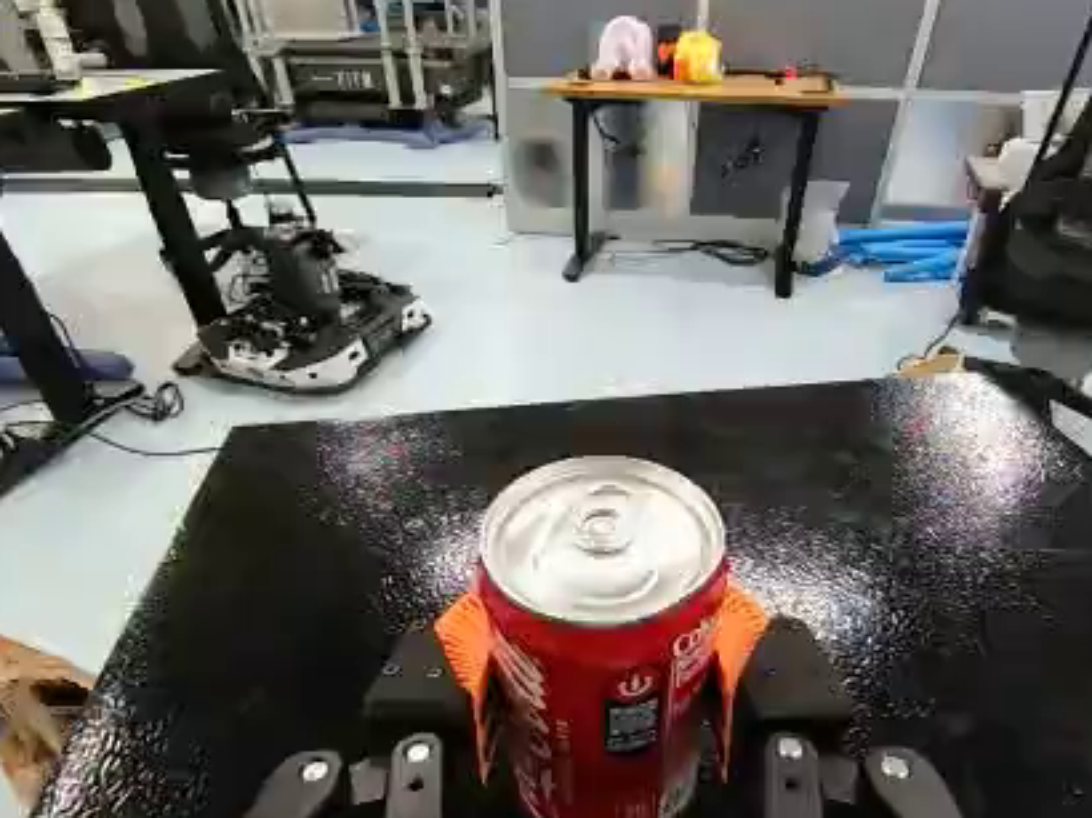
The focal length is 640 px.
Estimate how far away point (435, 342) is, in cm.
220.5
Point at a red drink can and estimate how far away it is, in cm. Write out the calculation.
Location: (605, 544)
Edge pixels: (494, 654), (712, 654)
Size in the image = 712 - 494 = 218 px
Actual size ≈ 4.9 cm
Depth = focal length · actual size / size in the image = 640 · 4.9 / 218 = 14.4 cm
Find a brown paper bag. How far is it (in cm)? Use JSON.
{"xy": [19, 696], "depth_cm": 79.4}
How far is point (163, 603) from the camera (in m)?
0.267
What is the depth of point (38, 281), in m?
2.667
